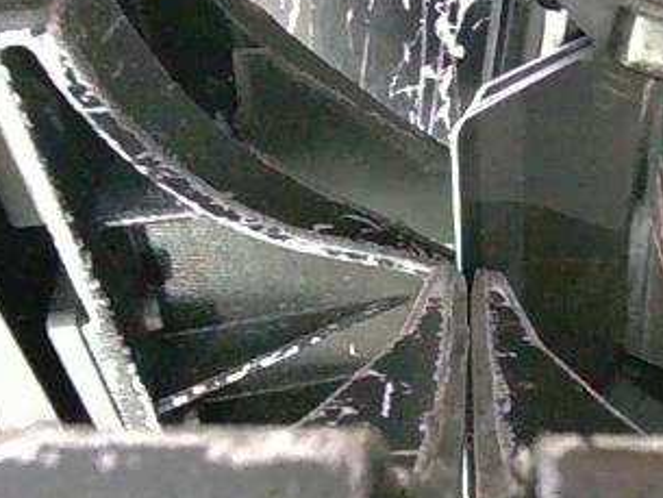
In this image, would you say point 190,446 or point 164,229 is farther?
point 164,229

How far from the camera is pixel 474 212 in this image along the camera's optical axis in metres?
0.137

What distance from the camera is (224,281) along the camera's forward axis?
154 millimetres

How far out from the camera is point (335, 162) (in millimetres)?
187

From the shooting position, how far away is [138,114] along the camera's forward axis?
11.8cm

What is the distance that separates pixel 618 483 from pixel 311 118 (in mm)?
147

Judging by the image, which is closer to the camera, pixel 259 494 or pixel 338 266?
pixel 259 494

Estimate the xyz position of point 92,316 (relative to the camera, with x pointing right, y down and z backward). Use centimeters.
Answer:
(-3.5, 1.0, -13.6)

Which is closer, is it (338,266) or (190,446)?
(190,446)

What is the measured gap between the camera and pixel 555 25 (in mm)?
141

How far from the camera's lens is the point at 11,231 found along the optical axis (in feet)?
0.461

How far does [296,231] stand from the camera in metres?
0.139

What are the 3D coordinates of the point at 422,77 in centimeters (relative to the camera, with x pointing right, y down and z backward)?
(2.4, -4.5, -22.0)

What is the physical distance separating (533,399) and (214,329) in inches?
3.33

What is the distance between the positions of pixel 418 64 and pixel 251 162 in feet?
0.305

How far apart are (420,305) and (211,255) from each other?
1.63 inches

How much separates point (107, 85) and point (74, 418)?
7.0cm

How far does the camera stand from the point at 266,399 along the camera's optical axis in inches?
6.56

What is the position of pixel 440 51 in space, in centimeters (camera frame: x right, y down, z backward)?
(2.8, -5.0, -21.3)

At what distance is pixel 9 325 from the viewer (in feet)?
0.460
